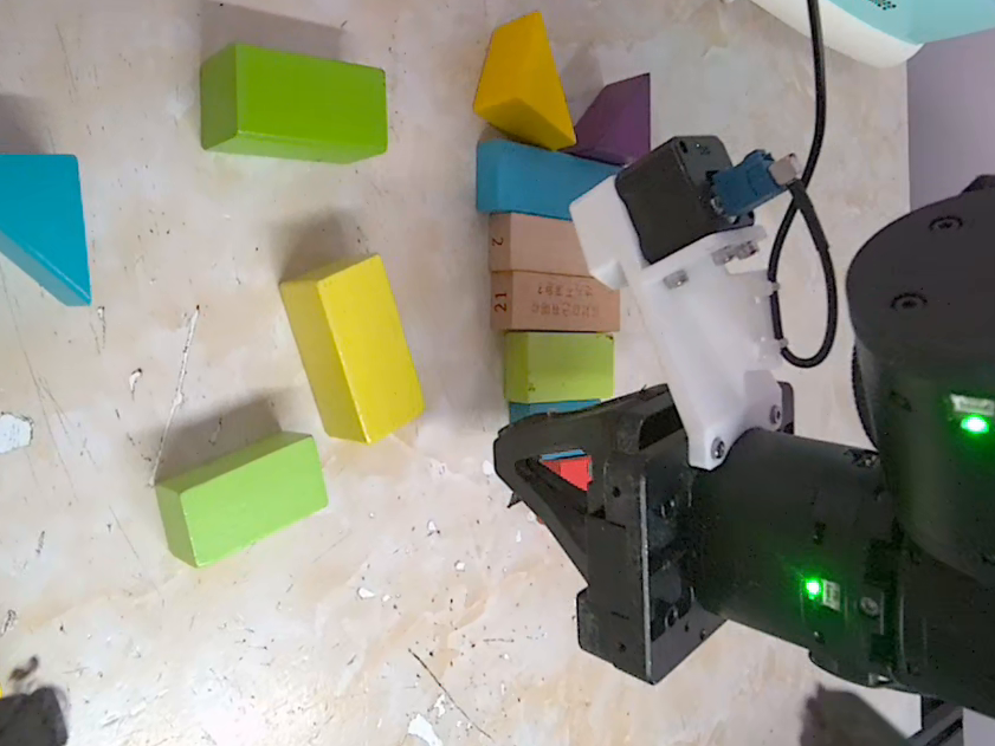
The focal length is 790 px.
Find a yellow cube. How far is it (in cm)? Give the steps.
Position in the image: (340, 305)
Edges: (328, 267), (383, 436)
Span in the image = sqrt((383 - 328)**2 + (436 - 267)**2) = 178 px
True span ~ 6.1 cm
Distance from the camera = focal length * true span / span in the image = 790 * 6.1 / 178 = 27.1 cm
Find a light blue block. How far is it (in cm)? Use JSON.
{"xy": [529, 182], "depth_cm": 36.0}
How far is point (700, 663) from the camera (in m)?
0.454
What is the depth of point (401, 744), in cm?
32.5
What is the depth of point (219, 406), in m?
0.281
